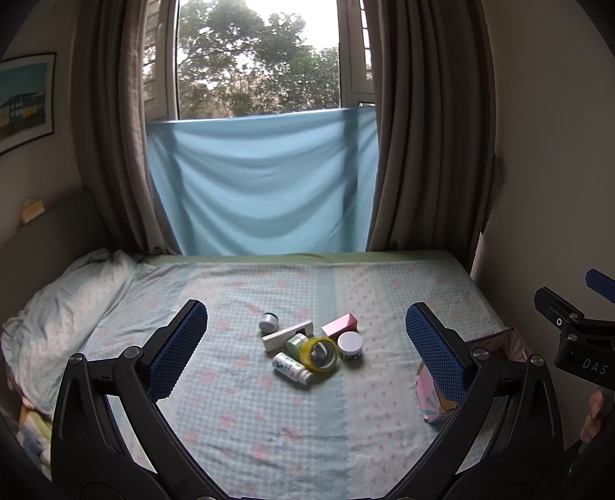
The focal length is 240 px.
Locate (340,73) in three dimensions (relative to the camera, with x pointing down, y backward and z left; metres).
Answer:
(-0.730, -0.857, -0.150)

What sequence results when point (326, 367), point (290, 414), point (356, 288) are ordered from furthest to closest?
point (356, 288), point (326, 367), point (290, 414)

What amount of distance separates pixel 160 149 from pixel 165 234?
46.3 centimetres

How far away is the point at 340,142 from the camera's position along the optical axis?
102.7cm

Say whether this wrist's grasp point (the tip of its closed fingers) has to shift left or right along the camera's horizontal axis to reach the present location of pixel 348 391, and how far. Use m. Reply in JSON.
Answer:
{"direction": "right", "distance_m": 0.109}

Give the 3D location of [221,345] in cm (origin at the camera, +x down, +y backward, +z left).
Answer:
(33.8, -65.9, 26.9)

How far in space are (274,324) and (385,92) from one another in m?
0.894

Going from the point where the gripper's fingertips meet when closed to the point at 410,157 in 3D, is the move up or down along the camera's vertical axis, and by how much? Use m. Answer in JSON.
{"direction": "up", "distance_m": 0.349}

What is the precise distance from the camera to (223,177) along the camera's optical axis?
3.590 ft

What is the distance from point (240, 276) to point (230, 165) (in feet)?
1.748

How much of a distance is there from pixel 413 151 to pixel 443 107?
230 millimetres

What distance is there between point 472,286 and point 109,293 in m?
1.539

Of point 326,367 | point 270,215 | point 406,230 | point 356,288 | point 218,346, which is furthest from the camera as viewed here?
point 270,215

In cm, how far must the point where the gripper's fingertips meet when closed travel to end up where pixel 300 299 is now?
73.4

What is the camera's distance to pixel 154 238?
3.338 ft

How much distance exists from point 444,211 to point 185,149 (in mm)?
1285

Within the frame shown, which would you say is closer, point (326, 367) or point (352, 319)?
point (326, 367)

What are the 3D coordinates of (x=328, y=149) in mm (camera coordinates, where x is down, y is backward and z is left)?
(-412, -1044, -100)

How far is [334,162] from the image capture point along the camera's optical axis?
107.2 centimetres

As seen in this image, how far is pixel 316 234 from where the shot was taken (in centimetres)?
124.3

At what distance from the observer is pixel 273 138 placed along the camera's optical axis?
102.1cm

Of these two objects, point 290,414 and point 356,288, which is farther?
point 356,288

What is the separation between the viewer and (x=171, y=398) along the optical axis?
0.465m

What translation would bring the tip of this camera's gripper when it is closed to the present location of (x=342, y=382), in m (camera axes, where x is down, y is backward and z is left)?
(0.351, -0.411, -0.095)

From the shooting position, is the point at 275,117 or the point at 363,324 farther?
the point at 275,117

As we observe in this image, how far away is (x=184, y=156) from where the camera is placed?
103.6 cm

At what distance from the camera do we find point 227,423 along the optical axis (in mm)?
429
